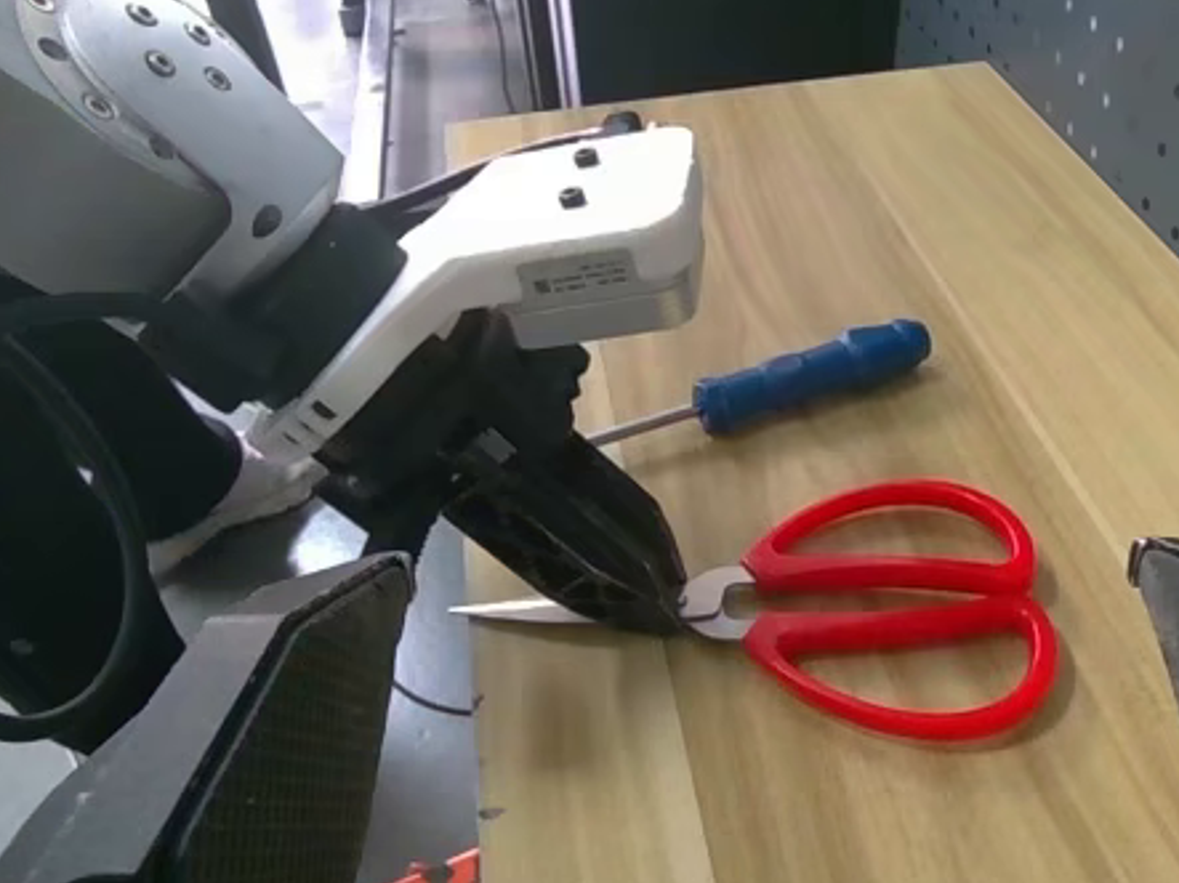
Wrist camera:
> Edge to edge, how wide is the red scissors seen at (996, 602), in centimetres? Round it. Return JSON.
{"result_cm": 8}
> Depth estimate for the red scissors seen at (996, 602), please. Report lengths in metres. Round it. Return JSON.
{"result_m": 0.28}
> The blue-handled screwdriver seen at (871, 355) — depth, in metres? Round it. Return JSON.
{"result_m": 0.35}
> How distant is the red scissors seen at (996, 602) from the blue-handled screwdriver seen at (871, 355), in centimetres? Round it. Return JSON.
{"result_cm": 10}
